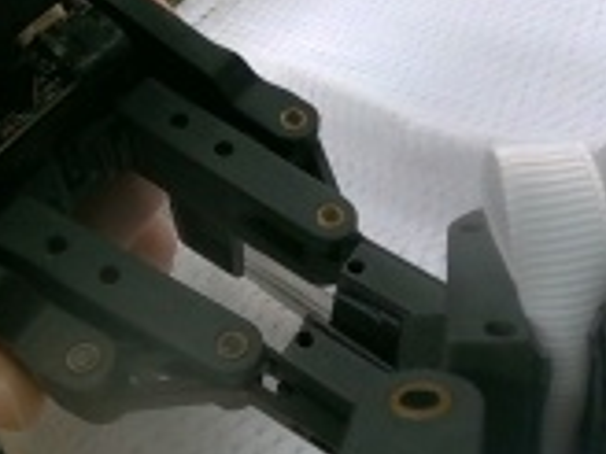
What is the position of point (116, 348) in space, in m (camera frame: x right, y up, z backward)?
(-0.029, -0.019, -0.135)

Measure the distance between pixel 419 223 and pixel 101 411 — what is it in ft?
0.398

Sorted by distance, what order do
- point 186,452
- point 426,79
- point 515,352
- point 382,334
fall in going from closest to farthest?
point 515,352 → point 382,334 → point 186,452 → point 426,79

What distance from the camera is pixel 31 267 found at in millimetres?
138

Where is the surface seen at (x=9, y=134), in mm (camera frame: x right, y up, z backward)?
(-47, 15, -145)

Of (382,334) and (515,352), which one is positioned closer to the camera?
(515,352)

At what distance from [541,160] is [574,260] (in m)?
0.014

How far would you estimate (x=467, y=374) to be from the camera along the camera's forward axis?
0.264ft

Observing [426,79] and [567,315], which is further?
[426,79]

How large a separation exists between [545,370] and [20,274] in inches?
3.50

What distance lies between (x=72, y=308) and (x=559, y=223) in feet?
0.274

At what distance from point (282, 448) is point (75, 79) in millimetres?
104

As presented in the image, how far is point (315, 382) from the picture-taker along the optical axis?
0.134 meters

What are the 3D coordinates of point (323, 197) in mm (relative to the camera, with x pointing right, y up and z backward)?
(4, 5, -148)

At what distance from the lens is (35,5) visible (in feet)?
0.474

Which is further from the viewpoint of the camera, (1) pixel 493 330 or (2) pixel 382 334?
(2) pixel 382 334

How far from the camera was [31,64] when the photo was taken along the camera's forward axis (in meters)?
0.151

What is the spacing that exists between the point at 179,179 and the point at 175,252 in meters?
0.037

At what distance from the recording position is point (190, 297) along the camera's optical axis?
14.0 centimetres

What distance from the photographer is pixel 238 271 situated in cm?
17.5

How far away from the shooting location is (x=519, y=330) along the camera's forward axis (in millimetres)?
82

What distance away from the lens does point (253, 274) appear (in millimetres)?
177

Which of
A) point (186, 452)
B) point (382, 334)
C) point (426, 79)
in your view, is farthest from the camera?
point (426, 79)
